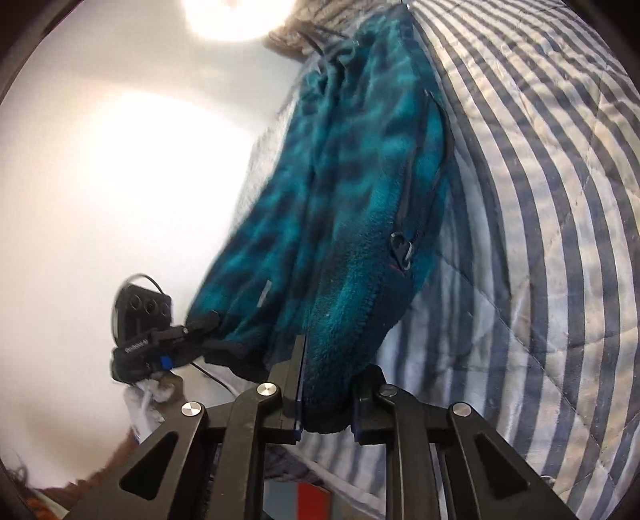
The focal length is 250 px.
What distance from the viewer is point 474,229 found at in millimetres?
134

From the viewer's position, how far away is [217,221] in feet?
2.16

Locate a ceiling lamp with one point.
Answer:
(232, 15)

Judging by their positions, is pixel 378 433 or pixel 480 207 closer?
pixel 378 433

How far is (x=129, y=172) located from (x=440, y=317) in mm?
806

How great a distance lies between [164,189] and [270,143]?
332mm

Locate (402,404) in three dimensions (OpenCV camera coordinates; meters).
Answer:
(0.027, 0.043, 0.068)

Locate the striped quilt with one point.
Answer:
(539, 239)

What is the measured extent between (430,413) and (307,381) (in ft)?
0.15

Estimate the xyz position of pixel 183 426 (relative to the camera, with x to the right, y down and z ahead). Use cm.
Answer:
(-4.1, 4.7, 5.5)

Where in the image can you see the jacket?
(352, 180)

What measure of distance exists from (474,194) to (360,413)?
0.15 metres

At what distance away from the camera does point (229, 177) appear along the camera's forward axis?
0.68 meters

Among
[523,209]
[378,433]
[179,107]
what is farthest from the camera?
[179,107]

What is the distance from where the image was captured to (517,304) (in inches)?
4.05

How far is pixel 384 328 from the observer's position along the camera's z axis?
0.304ft

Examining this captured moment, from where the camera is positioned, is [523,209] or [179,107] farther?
[179,107]

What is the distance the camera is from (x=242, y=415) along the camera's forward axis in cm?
6.3

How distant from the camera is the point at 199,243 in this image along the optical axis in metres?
0.63

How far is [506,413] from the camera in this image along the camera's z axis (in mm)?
93
